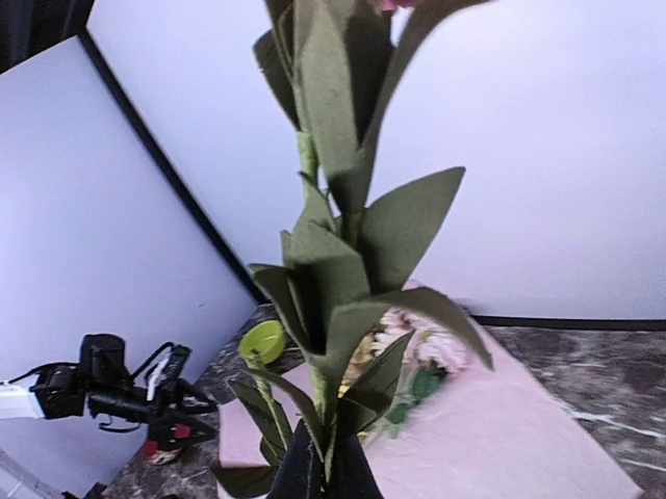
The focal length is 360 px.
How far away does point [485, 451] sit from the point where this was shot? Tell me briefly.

Depth: 38.0 centimetres.

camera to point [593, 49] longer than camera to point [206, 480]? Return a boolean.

false

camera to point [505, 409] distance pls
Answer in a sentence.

That's 41.4 centimetres.

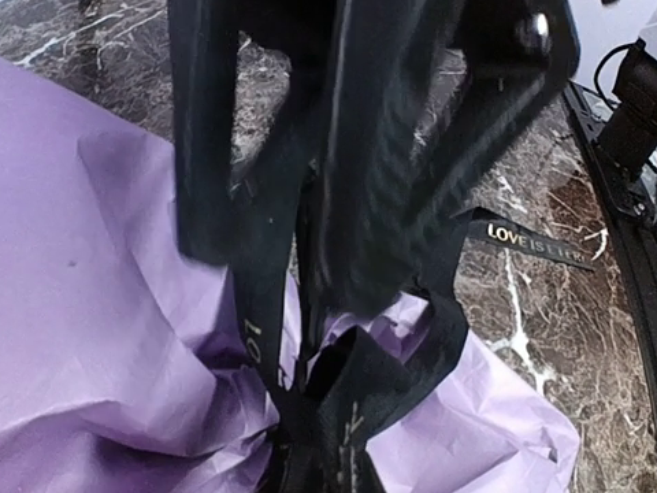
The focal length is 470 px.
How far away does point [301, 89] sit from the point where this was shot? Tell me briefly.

Depth: 12.0 centimetres.

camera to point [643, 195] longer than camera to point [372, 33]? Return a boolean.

true

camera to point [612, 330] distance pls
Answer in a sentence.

That's 29.6 centimetres.

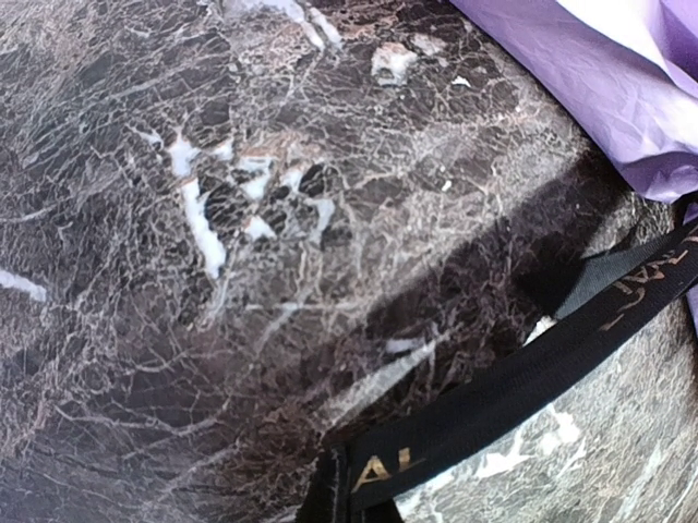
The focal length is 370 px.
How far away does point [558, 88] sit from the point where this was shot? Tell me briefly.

Depth: 9.6 centimetres.

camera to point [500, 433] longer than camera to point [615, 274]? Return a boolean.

false

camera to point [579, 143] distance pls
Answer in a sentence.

That's 10.9 centimetres.

